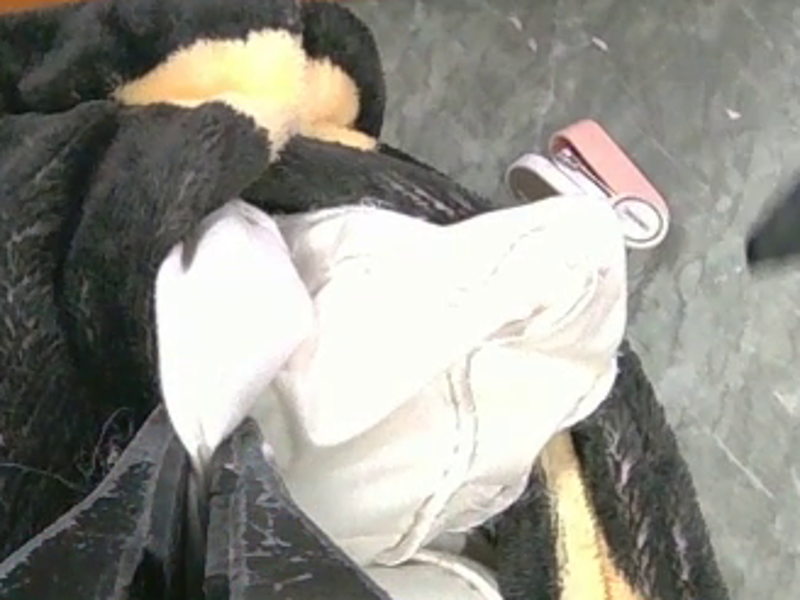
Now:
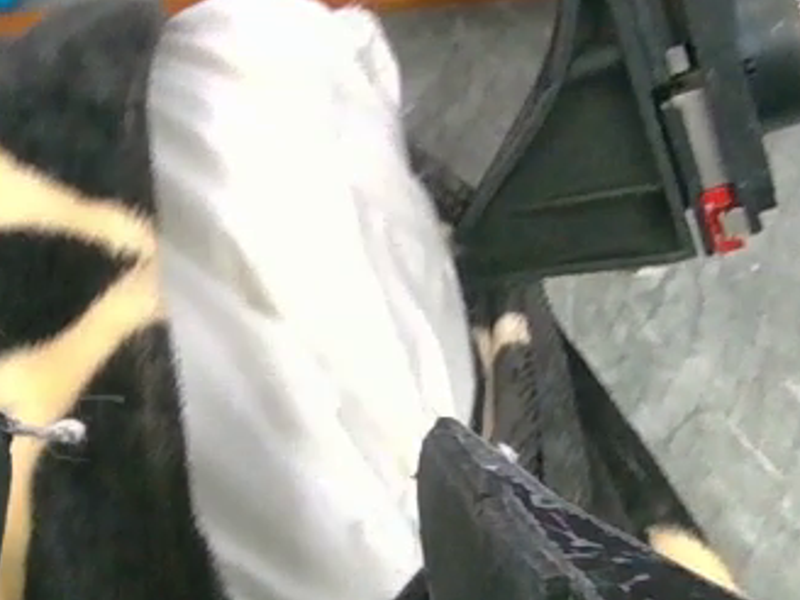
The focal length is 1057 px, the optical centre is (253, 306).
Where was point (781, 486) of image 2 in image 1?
[772, 506]
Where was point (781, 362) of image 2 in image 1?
[768, 371]
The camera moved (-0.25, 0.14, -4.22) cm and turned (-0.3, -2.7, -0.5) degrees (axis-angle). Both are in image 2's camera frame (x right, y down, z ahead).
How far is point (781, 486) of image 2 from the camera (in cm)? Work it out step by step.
In image 1: (772, 506)
Lens distortion: small
With the camera's turn undone = (772, 506) rotated by (0.3, 2.7, 0.5) degrees = (833, 510)
Parallax in x = 833 - 781 = 52 px
Pixels from centre = 833 - 253 = 580 px
Depth = (focal length * move right - pixels from centre * move ahead) / parallax = (1057 * (-0.25) - 580 * (-4.22)) / 52 = (-264.25 - (-2447.6)) / 52 = 2183.35 / 52 = 42.0 cm
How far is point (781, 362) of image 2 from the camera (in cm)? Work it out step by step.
In image 1: (768, 371)
Lens distortion: small
With the camera's turn undone = (768, 371) rotated by (0.3, 2.7, 0.5) degrees = (830, 372)
Parallax in x = 830 - 781 = 49 px
Pixels from centre = 830 - 253 = 577 px
Depth = (focal length * move right - pixels from centre * move ahead) / parallax = (1057 * (-0.25) - 577 * (-4.22)) / 49 = (-264.25 - (-2434.94)) / 49 = 2170.69 / 49 = 44.3 cm
